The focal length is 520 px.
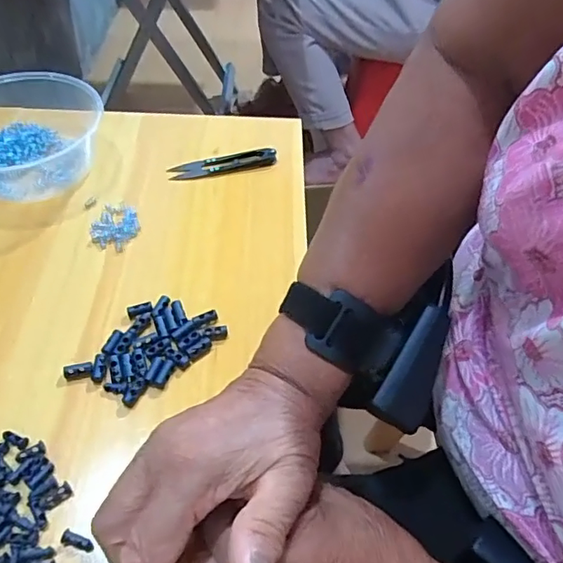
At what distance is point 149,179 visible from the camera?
0.472 meters

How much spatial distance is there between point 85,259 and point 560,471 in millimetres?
349

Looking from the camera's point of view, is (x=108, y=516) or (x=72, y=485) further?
(x=72, y=485)

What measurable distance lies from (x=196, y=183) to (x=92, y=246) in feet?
0.367

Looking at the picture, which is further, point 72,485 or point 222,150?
point 222,150

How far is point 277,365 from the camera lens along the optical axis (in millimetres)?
288

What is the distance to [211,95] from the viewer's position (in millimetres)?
1483

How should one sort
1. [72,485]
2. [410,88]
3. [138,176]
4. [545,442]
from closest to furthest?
[545,442] < [410,88] < [72,485] < [138,176]

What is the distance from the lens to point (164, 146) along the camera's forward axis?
0.499 metres

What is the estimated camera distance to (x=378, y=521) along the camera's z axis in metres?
0.268

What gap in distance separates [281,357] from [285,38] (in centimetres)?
88.4

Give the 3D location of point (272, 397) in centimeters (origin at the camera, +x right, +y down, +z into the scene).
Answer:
(-0.6, 6.0, 27.5)

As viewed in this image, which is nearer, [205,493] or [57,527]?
[205,493]

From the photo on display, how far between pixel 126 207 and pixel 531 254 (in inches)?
13.28

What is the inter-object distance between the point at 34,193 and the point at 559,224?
416 mm

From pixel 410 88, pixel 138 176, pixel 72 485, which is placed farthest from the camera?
pixel 138 176

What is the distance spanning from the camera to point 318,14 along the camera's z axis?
3.178 ft

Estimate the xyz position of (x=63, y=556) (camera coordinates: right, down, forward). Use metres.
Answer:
(-0.118, 0.147, 0.280)

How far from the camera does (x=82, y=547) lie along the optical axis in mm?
283

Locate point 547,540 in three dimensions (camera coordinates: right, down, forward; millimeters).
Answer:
(127, 124, 260)

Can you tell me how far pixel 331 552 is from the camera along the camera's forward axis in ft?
0.770

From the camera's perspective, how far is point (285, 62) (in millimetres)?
1042

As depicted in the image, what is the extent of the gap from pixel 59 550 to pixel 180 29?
1271 mm
